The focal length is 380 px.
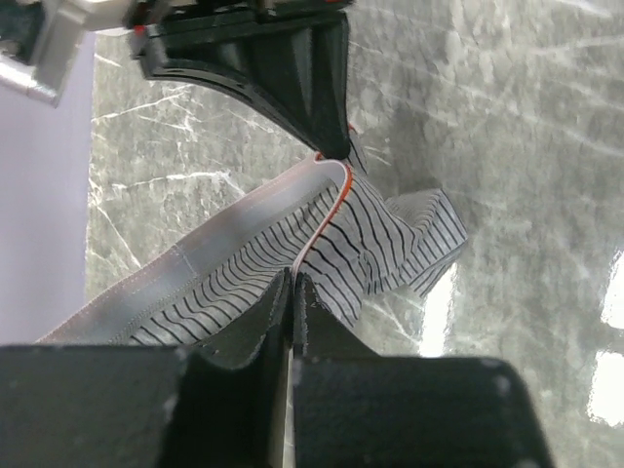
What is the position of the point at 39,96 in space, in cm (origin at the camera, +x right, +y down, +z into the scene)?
(-11.0, -5.7, 15.3)

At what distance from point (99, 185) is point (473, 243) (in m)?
0.504

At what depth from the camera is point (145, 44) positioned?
0.166 meters

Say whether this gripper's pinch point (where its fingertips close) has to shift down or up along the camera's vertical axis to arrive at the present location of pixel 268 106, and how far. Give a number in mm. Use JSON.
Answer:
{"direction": "up", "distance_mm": 87}

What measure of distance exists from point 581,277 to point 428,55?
0.703 ft

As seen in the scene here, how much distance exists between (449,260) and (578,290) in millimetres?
93

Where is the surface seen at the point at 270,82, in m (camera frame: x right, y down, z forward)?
(-0.021, -0.079, 0.196)

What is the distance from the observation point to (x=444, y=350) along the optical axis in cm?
32.7

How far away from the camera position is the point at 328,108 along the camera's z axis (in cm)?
22.0

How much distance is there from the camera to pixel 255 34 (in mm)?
176

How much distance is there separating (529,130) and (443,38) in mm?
105

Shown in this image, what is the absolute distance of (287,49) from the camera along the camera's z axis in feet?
0.642

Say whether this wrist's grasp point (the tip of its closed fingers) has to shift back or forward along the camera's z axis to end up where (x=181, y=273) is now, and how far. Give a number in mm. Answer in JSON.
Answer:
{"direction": "forward", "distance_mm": 49}

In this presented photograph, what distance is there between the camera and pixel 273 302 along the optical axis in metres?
0.110

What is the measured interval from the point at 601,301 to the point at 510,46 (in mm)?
203

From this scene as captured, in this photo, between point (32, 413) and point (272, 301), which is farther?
point (272, 301)

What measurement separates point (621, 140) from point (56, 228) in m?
0.644

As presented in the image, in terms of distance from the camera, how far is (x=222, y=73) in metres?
0.177

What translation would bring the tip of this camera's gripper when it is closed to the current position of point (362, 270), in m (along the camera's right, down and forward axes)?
(0.033, 0.000, 0.054)

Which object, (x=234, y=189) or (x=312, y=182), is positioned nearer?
(x=312, y=182)

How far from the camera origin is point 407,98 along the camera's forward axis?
333 mm

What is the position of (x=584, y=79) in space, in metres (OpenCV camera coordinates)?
(0.197, -0.113, 0.272)

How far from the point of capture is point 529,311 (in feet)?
0.966

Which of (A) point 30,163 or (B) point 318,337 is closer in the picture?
(B) point 318,337

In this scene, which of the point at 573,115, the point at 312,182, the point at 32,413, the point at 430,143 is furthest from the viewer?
the point at 430,143

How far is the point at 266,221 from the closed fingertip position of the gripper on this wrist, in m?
0.092

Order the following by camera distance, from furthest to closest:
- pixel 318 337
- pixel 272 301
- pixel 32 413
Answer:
pixel 272 301
pixel 318 337
pixel 32 413
